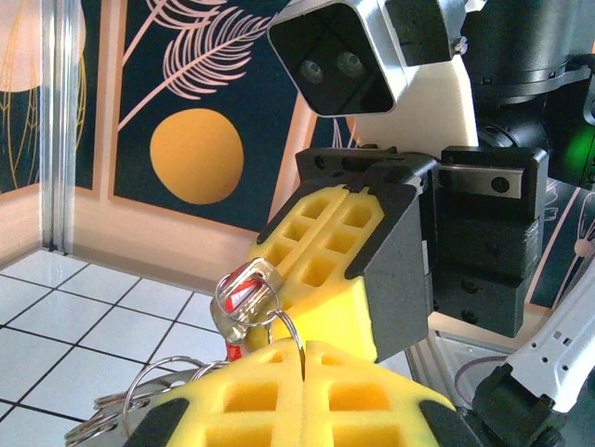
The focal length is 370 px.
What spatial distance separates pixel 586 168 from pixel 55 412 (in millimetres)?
528

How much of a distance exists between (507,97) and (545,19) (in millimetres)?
33

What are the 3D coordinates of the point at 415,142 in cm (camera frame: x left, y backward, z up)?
(-4.9, -15.1, 3.4)

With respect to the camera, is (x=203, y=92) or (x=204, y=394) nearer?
(x=204, y=394)

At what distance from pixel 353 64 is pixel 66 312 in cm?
58.7

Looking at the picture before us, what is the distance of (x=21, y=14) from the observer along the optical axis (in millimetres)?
552

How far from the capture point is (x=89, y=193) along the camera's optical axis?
722 millimetres

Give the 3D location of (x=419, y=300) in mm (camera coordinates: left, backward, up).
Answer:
(-44, -131, -27)

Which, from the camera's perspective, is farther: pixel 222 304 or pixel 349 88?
pixel 349 88

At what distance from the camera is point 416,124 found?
145 mm

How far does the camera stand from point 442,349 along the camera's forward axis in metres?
0.70

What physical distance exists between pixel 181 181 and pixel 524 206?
2.143ft

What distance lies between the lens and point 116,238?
0.75m

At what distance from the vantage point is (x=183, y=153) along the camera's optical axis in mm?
683

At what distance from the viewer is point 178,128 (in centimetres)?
66.8

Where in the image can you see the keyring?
(295, 336)

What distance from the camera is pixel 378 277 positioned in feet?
0.36

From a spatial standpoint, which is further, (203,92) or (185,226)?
(185,226)
